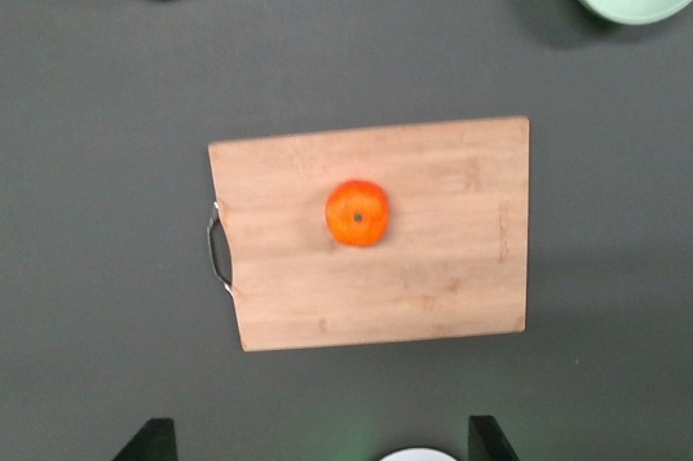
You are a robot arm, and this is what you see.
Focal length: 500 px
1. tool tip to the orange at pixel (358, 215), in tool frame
right by 1.3 centimetres, up by 7.7 centimetres and forward by 32.5 centimetres
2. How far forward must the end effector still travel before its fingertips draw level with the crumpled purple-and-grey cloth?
The camera can't see the crumpled purple-and-grey cloth from here.
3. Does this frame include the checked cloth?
no
